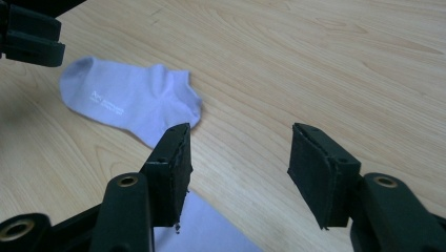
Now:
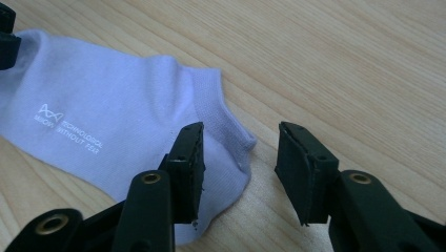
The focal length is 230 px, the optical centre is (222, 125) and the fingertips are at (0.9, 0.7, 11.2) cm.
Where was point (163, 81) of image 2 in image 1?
[157, 76]
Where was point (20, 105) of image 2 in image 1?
[82, 92]
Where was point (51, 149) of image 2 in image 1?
[97, 113]
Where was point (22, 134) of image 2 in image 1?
[82, 106]
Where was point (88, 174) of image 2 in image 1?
[116, 124]
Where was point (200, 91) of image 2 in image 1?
[177, 81]
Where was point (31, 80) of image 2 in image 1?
[88, 80]
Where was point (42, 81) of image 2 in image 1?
[93, 80]
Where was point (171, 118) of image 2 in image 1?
[161, 94]
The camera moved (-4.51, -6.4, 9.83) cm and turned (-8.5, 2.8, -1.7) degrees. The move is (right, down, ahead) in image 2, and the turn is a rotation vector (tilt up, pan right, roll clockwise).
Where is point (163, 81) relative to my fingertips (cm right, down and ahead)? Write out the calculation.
In image 1: (157, 76)
Lens distortion: small
With the camera's turn undone = (157, 76) rotated by (8.5, -2.8, 1.7) degrees = (144, 36)
Shift in y = 36 - 81 = -45 px
Pixels from centre = 36 - 125 = -89 px
Depth = (focal length · move down - pixels from centre · move ahead) / shift = (230 · (-6.4) - (-89) · 9.83) / (-45) = (-1472 - (-874.87)) / (-45) = -597.13 / (-45) = 13.3 cm
Right of the camera = (x - centre x) · depth / focal length = (163 - 222) · 13.3 / 230 = -3.4 cm
Down from the camera = (y - centre y) · depth / focal length = (81 - 125) · 13.3 / 230 = -2.5 cm
From the fingertips = (right, down, depth) - fingertips = (-3.4, -2.5, 13.3) - (0.9, 0.7, 11.2) = (-4.3, -3.2, 2.1) cm
Between the fingers? no
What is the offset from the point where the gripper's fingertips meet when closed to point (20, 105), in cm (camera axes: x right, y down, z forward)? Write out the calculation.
In image 1: (82, 92)
Lens distortion: small
With the camera's turn undone = (82, 92) rotated by (8.5, -2.8, 1.7) degrees = (62, 50)
Shift in y = 50 - 105 = -55 px
Pixels from centre = 50 - 125 = -75 px
Depth = (focal length · move down - pixels from centre · move ahead) / shift = (230 · (-6.4) - (-75) · 9.83) / (-55) = (-1472 - (-737.25)) / (-55) = -734.75 / (-55) = 13.4 cm
Right of the camera = (x - centre x) · depth / focal length = (20 - 222) · 13.4 / 230 = -11.8 cm
Down from the camera = (y - centre y) · depth / focal length = (105 - 125) · 13.4 / 230 = -1.2 cm
From the fingertips = (right, down, depth) - fingertips = (-11.8, -1.2, 13.4) - (0.9, 0.7, 11.2) = (-12.7, -1.9, 2.2) cm
Between the fingers? no
